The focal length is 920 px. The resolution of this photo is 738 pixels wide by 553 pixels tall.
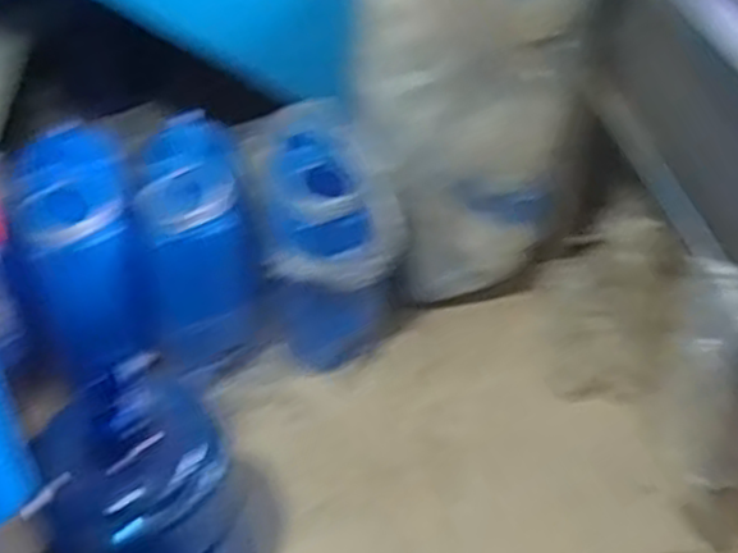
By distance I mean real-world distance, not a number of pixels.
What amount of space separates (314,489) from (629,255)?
28.80 inches

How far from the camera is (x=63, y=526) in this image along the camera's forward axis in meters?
1.256

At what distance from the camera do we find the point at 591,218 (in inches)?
69.10

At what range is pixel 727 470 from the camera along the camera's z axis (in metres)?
1.286

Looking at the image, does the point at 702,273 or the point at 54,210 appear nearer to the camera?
the point at 702,273

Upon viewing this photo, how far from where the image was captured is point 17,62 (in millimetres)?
2049

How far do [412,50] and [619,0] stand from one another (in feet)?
1.161

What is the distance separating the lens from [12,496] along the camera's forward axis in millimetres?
1058

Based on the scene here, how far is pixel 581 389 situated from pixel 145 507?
80.3 centimetres

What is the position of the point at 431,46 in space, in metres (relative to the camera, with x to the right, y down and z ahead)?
(0.103, -0.377, 1.465)

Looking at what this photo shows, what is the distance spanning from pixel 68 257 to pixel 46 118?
0.819 meters

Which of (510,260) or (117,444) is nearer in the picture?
(117,444)

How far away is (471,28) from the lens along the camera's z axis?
56.34 inches

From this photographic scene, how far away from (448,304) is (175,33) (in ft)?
2.356

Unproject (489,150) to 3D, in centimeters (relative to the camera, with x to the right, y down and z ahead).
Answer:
(21.0, -22.1, 157.1)

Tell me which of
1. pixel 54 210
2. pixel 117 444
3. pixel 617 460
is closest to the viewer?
pixel 117 444

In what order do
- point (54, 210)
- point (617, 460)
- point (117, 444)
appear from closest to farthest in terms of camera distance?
point (117, 444) < point (54, 210) < point (617, 460)

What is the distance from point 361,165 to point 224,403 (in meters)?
0.480

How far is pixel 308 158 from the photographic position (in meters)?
1.575

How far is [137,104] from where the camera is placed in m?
2.180

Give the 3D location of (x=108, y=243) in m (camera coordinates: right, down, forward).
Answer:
(-0.412, -0.056, 1.477)

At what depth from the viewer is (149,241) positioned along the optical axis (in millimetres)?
1499

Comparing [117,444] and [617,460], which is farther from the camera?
[617,460]
